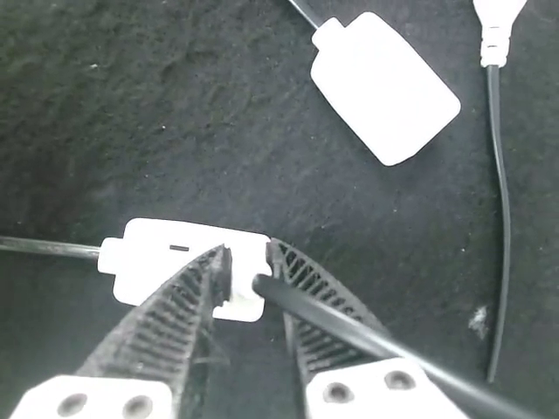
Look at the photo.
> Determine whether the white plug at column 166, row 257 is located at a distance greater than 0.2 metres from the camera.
no
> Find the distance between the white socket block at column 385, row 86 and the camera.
0.14 metres
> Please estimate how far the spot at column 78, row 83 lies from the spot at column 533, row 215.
0.18 metres
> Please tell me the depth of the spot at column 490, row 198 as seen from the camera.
0.16 metres
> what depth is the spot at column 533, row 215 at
0.16 metres
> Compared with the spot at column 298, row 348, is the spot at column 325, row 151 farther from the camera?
yes
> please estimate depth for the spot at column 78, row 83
0.14 metres
